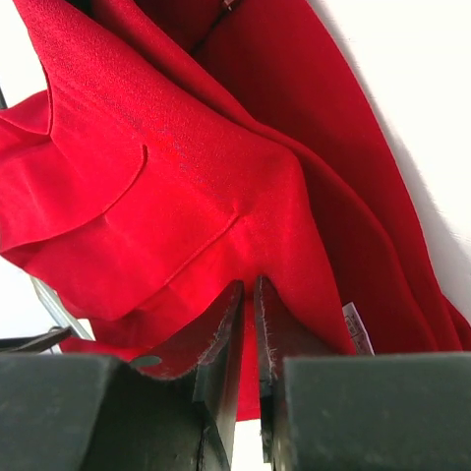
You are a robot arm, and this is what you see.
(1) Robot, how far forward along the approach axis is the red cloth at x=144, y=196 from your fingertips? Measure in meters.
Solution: 0.056 meters
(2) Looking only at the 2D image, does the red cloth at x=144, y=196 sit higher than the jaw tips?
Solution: yes
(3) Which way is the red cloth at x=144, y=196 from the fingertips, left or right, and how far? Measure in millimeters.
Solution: 53 millimeters to the left
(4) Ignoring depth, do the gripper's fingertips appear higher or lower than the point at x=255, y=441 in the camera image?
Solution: higher
